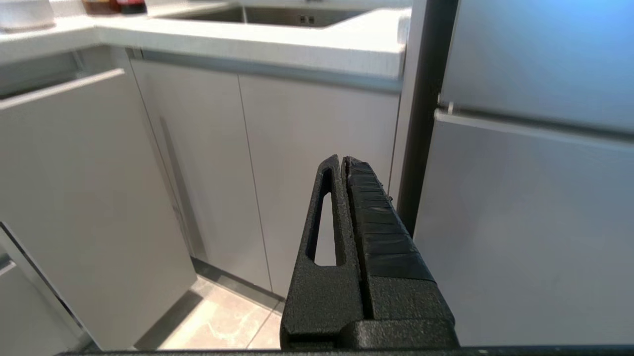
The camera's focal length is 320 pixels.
the fridge near (535, 198) distance to camera ... 36cm
depth at the spot at pixel (38, 107) ... 51cm
relative depth the spot at pixel (153, 280) wrt the spot at pixel (31, 103) ... 31cm
the spot at pixel (138, 328) depth from viewpoint ... 81cm
deeper of the spot at pixel (184, 198) and the spot at pixel (365, 127) ... The spot at pixel (184, 198)
the spot at pixel (227, 268) camera range ... 96cm
the spot at pixel (365, 127) → the fridge near (535, 198) length ... 25cm
